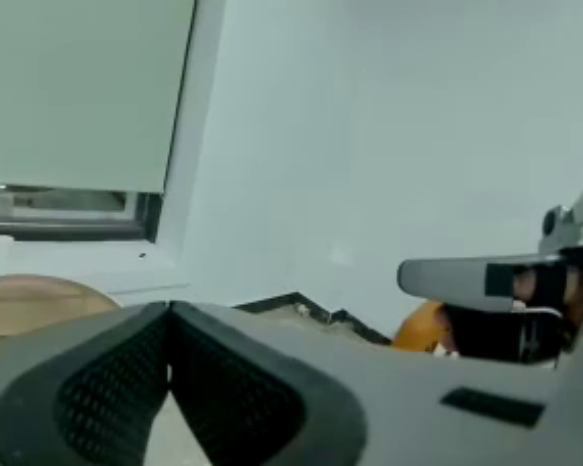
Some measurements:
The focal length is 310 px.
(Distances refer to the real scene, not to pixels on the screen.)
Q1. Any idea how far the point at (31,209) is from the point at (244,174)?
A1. about 103.9 cm

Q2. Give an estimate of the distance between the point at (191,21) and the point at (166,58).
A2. about 22.2 cm

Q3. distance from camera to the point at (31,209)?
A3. about 109.7 cm

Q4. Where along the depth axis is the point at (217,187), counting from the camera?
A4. about 132.6 cm

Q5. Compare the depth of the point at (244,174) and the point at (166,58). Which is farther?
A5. the point at (244,174)

